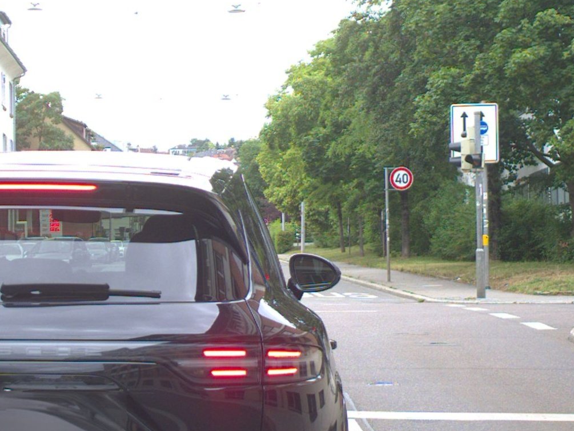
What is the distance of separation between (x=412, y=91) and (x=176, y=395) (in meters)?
46.5

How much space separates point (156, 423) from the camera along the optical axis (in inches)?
205

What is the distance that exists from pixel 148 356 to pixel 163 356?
0.05 metres

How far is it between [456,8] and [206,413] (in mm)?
39489

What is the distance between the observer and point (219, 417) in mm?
5401

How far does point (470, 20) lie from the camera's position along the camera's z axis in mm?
44384

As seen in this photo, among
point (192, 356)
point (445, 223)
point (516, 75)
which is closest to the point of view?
point (192, 356)

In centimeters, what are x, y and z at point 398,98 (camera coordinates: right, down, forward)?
(326, -340, 5739)

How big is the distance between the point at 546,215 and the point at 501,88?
18.2 m

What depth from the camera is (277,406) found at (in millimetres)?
5393

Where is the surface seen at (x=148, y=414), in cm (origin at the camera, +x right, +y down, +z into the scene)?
(-38, 54, 533)

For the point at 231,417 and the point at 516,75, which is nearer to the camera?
the point at 231,417

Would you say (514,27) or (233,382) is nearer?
(233,382)

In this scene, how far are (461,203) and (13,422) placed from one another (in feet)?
220

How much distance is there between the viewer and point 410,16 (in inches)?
2096

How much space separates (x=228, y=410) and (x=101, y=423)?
346 mm

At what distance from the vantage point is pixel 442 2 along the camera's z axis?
4488 centimetres

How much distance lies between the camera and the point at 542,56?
40.5 meters

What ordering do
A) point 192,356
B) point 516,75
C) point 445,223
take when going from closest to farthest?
point 192,356 → point 516,75 → point 445,223

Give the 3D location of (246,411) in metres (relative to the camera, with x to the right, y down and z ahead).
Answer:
(-0.11, 0.54, 5.39)

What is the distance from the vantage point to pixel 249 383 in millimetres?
5486

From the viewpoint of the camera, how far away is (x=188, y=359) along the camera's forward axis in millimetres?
5332
